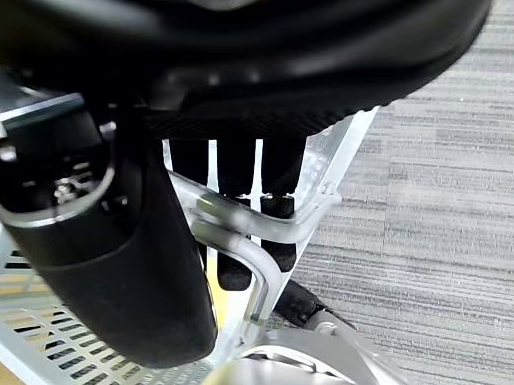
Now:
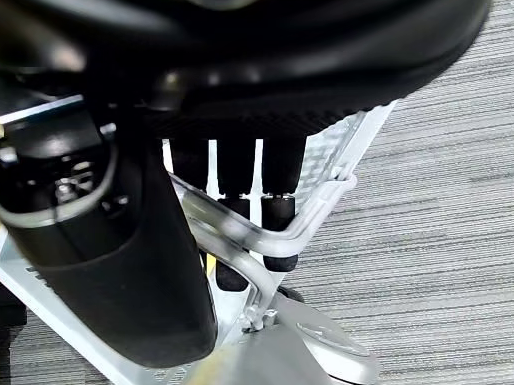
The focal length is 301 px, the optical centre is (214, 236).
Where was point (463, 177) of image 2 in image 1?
out of view
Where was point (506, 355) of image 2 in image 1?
out of view
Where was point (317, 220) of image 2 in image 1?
moved
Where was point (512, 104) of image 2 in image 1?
out of view
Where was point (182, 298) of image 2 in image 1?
on the gripper
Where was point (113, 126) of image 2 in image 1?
on the gripper
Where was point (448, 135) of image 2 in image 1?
out of view
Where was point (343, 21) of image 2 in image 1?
on the gripper
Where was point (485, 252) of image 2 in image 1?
out of view
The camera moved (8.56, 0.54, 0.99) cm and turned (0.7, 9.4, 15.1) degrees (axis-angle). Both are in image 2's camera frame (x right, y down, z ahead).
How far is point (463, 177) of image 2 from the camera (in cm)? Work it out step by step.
Same point in image 1: out of view, so can't triangulate
Depth ≈ 58.7 cm
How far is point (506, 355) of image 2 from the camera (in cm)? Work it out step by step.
Same point in image 1: out of view, so can't triangulate
Depth ≈ 54.3 cm
